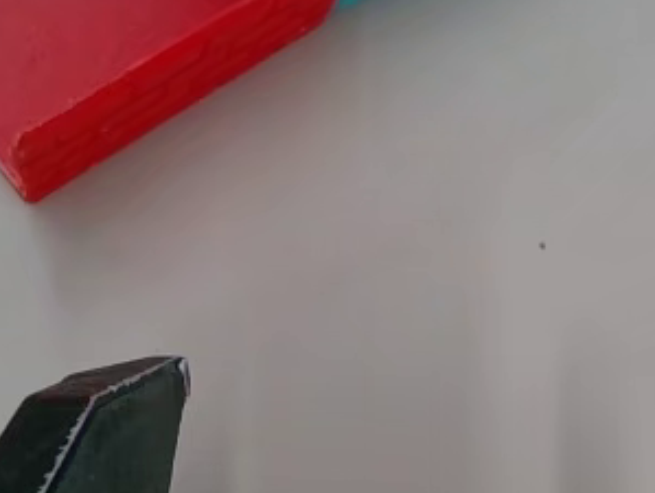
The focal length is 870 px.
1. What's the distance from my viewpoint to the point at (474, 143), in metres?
~0.189 metres.
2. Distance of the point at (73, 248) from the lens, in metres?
~0.164 metres.
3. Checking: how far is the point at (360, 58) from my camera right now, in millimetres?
~188 millimetres.
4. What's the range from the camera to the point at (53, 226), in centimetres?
~16.4 centimetres.
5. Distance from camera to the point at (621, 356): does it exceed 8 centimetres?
Yes.
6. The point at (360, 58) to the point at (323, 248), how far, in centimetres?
~4.3 centimetres.
